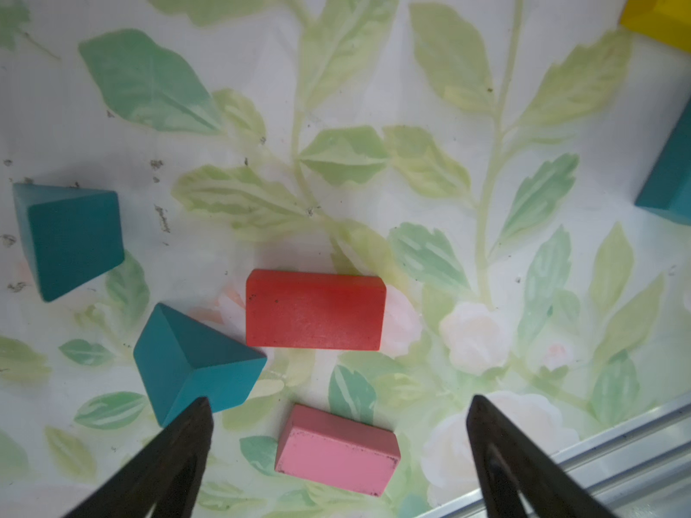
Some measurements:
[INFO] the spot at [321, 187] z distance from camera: 0.127 m.
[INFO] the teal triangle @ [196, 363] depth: 0.120 m.
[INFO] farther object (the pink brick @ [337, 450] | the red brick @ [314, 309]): The pink brick.
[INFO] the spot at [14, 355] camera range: 0.136 m.
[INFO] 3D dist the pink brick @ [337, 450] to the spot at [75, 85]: 0.186 m.
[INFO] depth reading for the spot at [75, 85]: 0.109 m.
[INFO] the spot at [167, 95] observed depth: 0.112 m.
